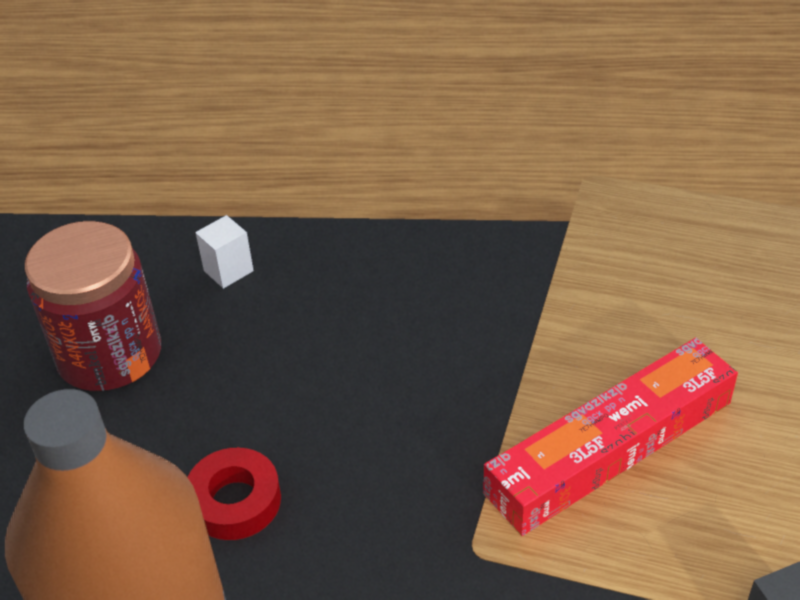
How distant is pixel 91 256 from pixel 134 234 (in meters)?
0.180

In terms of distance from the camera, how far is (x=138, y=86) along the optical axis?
2601mm

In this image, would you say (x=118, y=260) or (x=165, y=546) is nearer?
(x=165, y=546)

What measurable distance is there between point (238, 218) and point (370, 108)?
1512mm

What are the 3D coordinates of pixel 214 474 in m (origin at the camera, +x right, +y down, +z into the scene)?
(-0.128, 0.121, 0.822)

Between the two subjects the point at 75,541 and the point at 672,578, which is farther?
the point at 672,578

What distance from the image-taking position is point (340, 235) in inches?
40.06

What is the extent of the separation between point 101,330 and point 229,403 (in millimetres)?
110

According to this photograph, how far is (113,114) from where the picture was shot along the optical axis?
253.2cm

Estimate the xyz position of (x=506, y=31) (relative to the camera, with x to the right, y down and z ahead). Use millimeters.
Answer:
(242, -610, 2696)

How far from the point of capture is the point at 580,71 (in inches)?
101.37

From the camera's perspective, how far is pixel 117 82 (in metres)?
2.615

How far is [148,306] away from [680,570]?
1.394 feet

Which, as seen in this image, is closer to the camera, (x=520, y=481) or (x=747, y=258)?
(x=520, y=481)

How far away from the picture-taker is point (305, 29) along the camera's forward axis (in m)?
2.734

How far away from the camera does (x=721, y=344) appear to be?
912mm

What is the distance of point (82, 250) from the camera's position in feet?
2.808

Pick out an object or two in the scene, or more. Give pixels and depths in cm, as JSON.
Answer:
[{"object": "box", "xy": [607, 435], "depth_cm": 80.9}]
